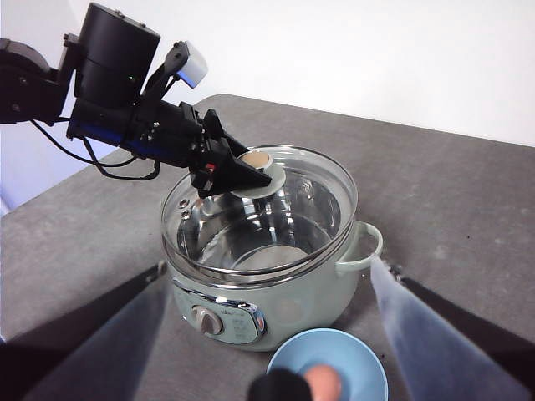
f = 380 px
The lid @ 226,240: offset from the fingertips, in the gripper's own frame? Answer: Left: 7.0 centimetres, down: 18.5 centimetres and forward: 38.2 centimetres.
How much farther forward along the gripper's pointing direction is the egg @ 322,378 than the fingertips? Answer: Roughly 18.7 centimetres.
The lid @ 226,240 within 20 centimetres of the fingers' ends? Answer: No.
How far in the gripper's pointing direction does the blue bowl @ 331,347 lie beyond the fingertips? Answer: Roughly 21.4 centimetres.
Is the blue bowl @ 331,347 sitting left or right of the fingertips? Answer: Right.
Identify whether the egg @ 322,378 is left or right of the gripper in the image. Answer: Right.
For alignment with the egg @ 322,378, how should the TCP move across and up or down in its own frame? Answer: Right: 5.1 centimetres and down: 24.6 centimetres.
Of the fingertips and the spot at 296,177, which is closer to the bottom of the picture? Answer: The fingertips.
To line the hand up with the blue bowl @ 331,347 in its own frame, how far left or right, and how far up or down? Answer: Right: 6.4 centimetres and down: 23.0 centimetres.
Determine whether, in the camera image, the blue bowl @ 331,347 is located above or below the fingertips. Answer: Below.
